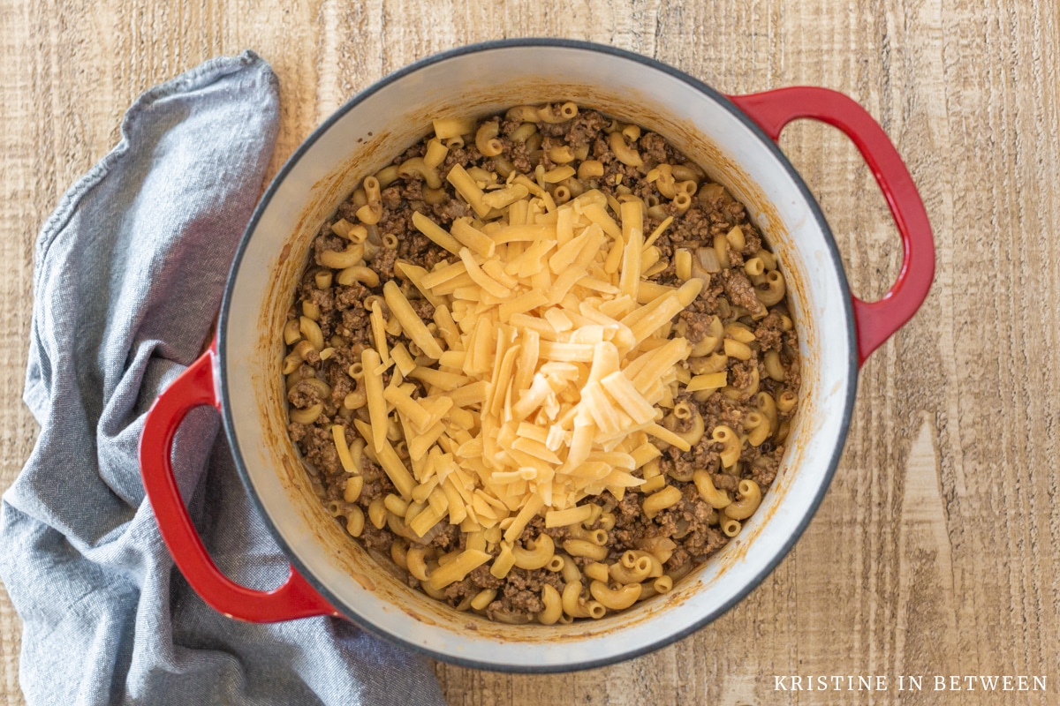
(1) How far does the camera sit from the pile of shredded cheese?
Solution: around 543 mm
(2) Not the pixel distance, the real one: how far is the dark rim of pot at x=482, y=48 from the pile of shredded cheese at x=526, y=360?
Solution: around 132 mm
(3) Give me the direct distance from the cast iron pot at x=401, y=128 to pixel x=44, y=9.
Solution: around 202 mm
